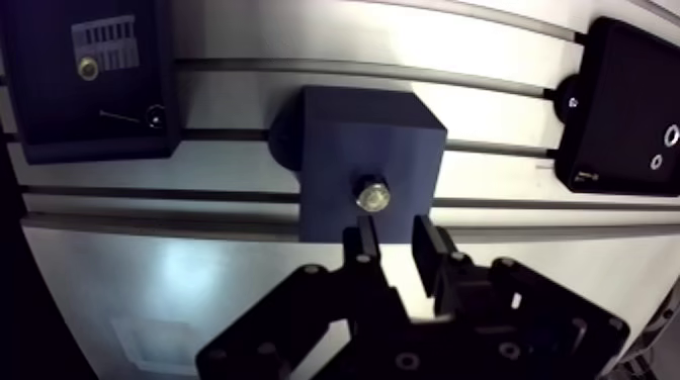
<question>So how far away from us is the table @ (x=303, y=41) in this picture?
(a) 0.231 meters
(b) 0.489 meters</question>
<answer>(a)</answer>
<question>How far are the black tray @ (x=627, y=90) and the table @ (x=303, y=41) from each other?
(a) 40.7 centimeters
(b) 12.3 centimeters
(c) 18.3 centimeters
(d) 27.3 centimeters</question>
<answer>(d)</answer>
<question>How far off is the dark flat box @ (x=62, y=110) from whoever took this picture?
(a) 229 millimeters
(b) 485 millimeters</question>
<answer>(a)</answer>
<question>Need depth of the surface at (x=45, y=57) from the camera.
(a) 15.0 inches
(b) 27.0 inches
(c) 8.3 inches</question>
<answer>(c)</answer>
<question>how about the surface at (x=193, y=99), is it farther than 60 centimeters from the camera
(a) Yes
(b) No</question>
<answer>(b)</answer>
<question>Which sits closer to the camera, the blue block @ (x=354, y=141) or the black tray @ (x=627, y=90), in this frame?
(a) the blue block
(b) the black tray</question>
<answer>(a)</answer>
